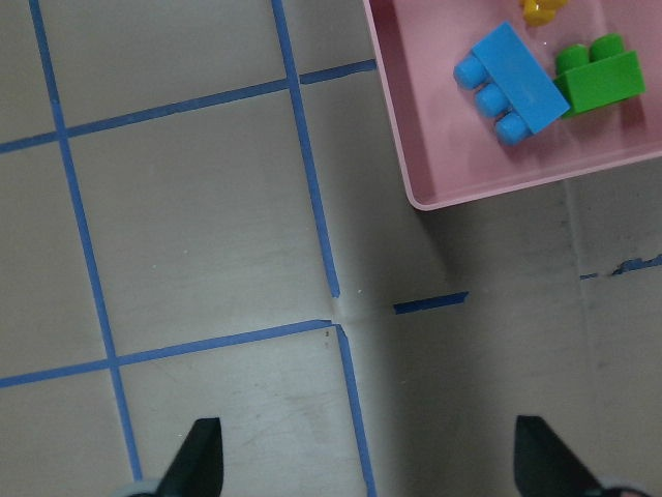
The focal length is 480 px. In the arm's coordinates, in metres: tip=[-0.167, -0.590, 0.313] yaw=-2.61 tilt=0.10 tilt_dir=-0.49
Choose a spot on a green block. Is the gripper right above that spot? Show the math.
Green block: at (605, 77)
Going straight down, the gripper lands at: (365, 297)
Error right in the picture ≈ 0.214 m
Error up in the picture ≈ 0.197 m
Picture right, in the arm's axes = (cos(yaw), sin(yaw)) = (cos(-2.61), sin(-2.61)) = (-0.862, -0.507)
Picture up, in the arm's axes = (-sin(yaw), cos(yaw)) = (0.507, -0.862)
Move = error right × picture right + error up × picture up = 0.214 × (-0.862, -0.507) + 0.197 × (0.507, -0.862) = (-0.085, -0.278) m
Goal = tip + move = (-0.167, -0.590) + (-0.085, -0.278) = (-0.252, -0.868) m
Distance to move = √((-0.085)² + (-0.278)²) = 0.291 m
Lined up (within 0.02 m)? 0.291 ≥ 0.02, so no
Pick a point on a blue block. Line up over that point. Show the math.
Blue block: at (500, 61)
Going straight down, the gripper lands at: (365, 297)
Error right in the picture ≈ 0.122 m
Error up in the picture ≈ 0.212 m
Picture right, in the arm's axes = (cos(yaw), sin(yaw)) = (cos(-2.61), sin(-2.61)) = (-0.862, -0.507)
Picture up, in the arm's axes = (-sin(yaw), cos(yaw)) = (0.507, -0.862)
Move = error right × picture right + error up × picture up = 0.122 × (-0.862, -0.507) + 0.212 × (0.507, -0.862) = (0.002, -0.245) m
Goal = tip + move = (-0.167, -0.590) + (0.002, -0.245) = (-0.165, -0.835) m
Distance to move = √(0.002² + (-0.245)²) = 0.245 m
Lined up before moving (within 0.02 m)? 0.245 ≥ 0.02, so no
